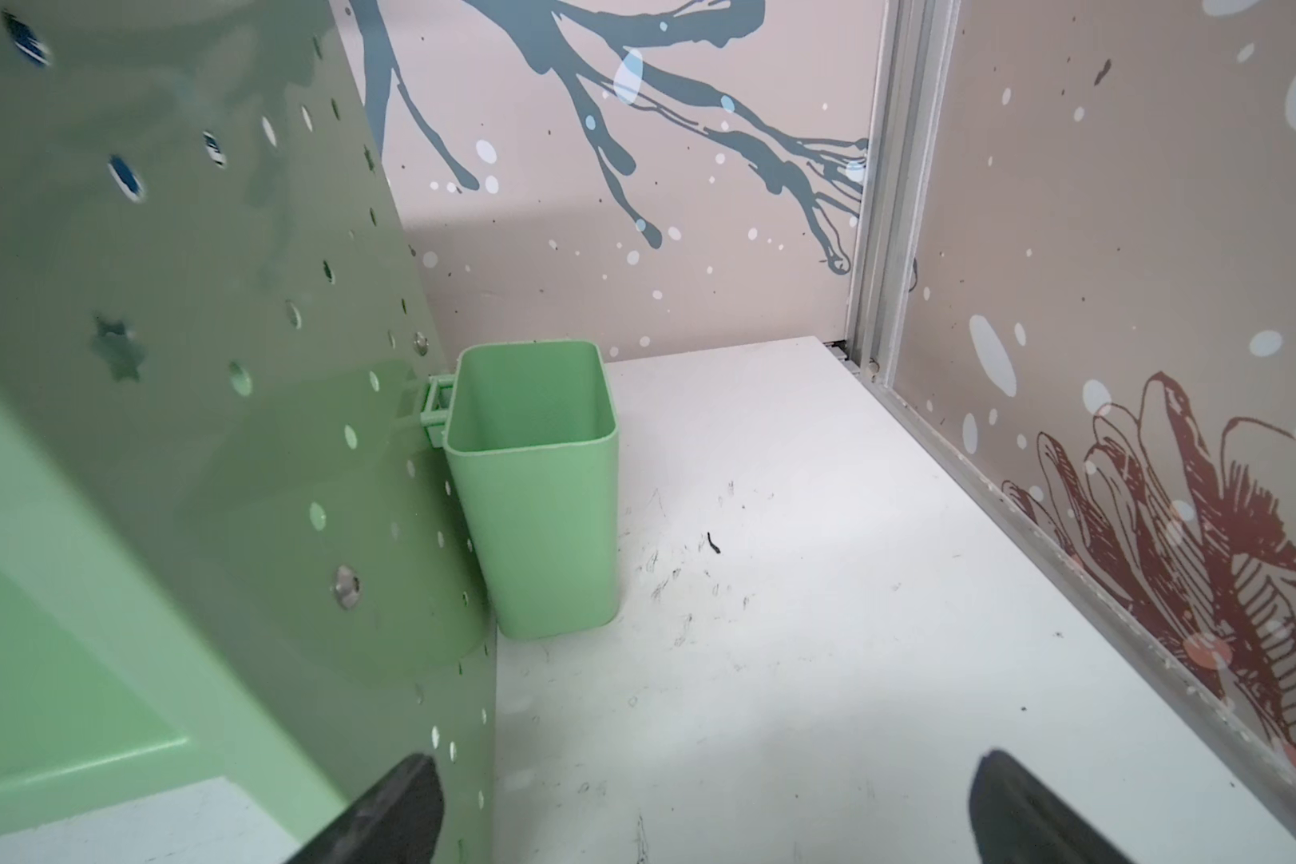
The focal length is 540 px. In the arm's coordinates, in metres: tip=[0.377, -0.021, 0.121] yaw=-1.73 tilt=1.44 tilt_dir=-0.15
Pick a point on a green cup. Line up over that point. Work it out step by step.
Green cup: pixel (536, 490)
Going straight down, the gripper lands: below the picture
Error right in the picture ≈ -0.061 m
Error up in the picture ≈ 0.107 m
Picture right, in the arm's axes = (cos(yaw), sin(yaw)) = (cos(-1.73), sin(-1.73)) = (-0.159, -0.987)
Picture up, in the arm's axes = (-sin(yaw), cos(yaw)) = (0.987, -0.159)
Move = error right × picture right + error up × picture up = -0.061 × (-0.159, -0.987) + 0.107 × (0.987, -0.159) = (0.115, 0.043) m
Goal = tip + move = (0.377, -0.021) + (0.115, 0.043) = (0.492, 0.022) m
Distance to move = √(0.115² + 0.043²) = 0.123 m
Already lined up (within 0.02 m)? 0.123 ≥ 0.02, so no
